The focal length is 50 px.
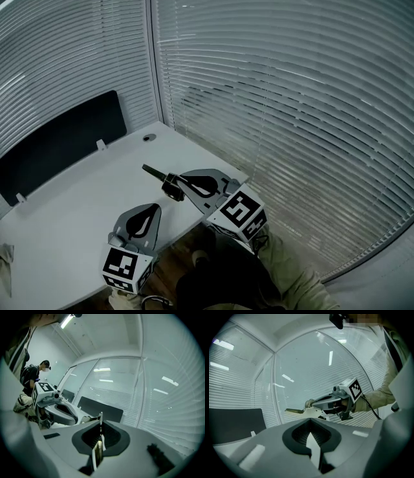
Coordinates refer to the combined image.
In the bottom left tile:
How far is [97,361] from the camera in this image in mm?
1161

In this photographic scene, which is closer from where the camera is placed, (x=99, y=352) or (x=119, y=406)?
(x=119, y=406)

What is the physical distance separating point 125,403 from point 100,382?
55.0 centimetres

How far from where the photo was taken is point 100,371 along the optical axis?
96.7 centimetres

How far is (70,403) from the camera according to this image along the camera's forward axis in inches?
35.71

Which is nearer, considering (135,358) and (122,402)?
(122,402)

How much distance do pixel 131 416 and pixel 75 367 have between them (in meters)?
2.204

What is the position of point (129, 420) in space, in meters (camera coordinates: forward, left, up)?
(0.517, -0.338, -0.315)

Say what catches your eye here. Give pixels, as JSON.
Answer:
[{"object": "person", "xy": [32, 376]}]

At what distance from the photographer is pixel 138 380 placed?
0.640 m

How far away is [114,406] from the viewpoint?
24.98 inches

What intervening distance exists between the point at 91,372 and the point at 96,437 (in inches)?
47.29

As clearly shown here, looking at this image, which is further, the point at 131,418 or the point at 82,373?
the point at 82,373

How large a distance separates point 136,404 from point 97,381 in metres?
0.743

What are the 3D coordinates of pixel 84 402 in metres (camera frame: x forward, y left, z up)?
(0.755, 0.288, -0.120)

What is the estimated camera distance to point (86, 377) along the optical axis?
41.56 inches

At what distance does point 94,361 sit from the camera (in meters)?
1.238

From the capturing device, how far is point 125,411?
1.876 feet
